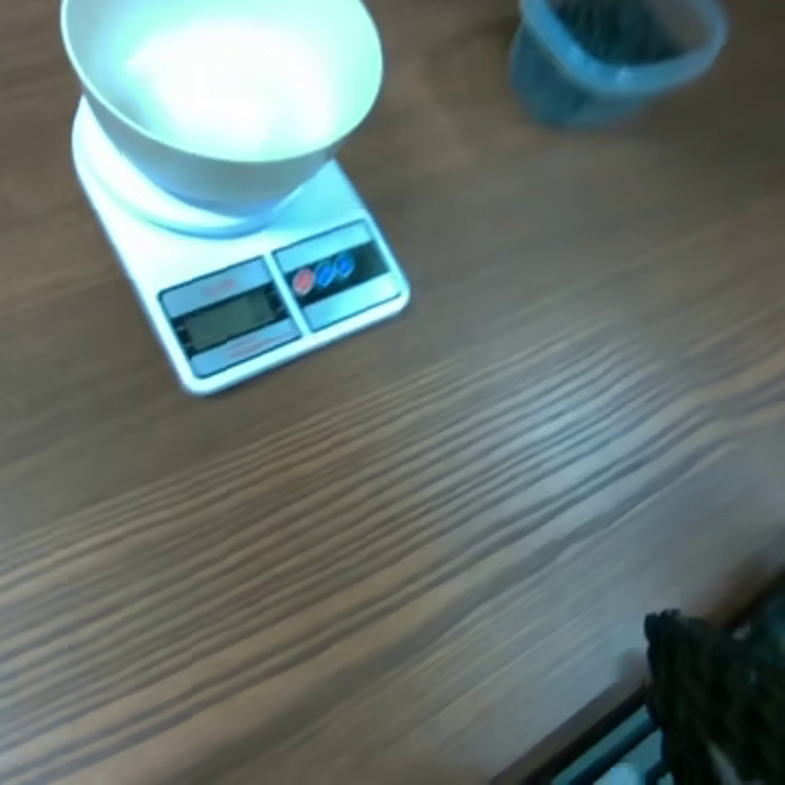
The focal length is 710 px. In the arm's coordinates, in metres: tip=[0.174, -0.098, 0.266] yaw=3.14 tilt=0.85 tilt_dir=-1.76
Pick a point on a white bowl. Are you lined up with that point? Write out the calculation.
White bowl: pixel (232, 83)
Going straight down, the gripper lands at: (212, 663)
Offset right in the image ≈ -0.014 m, after correcting for the viewing angle (in raw pixels, the point is right of the landing spot)
Offset up in the image ≈ 0.330 m
Image right, in the arm's axes = (cos(yaw), sin(yaw)) = (cos(3.14), sin(3.14)) = (-1.000, 0.002)
Image up, in the arm's axes = (-sin(yaw), cos(yaw)) = (-0.002, -1.000)
Move = offset right · image right + offset up · image up = -0.014 · (-1.000, 0.002) + 0.330 · (-0.002, -1.000) = (0.013, -0.330) m
Target = tip + move = (0.174, -0.098) + (0.013, -0.330) = (0.187, -0.428) m
Length of the move = √(0.013² + (-0.330)²) = 0.330 m
Lined up (within 0.02 m)? 0.330 ≥ 0.02, so no
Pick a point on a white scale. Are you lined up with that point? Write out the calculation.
White scale: pixel (260, 282)
Going straight down, the gripper lands at: (212, 663)
Offset right in the image ≈ 0.013 m
Offset up in the image ≈ 0.206 m
Image right, in the arm's axes = (cos(yaw), sin(yaw)) = (cos(3.14), sin(3.14)) = (-1.000, 0.002)
Image up, in the arm's axes = (-sin(yaw), cos(yaw)) = (-0.002, -1.000)
Move = offset right · image right + offset up · image up = 0.013 · (-1.000, 0.002) + 0.206 · (-0.002, -1.000) = (-0.013, -0.206) m
Target = tip + move = (0.174, -0.098) + (-0.013, -0.206) = (0.161, -0.304) m
Length of the move = √((-0.013)² + (-0.206)²) = 0.206 m
Lined up (within 0.02 m)? 0.206 ≥ 0.02, so no
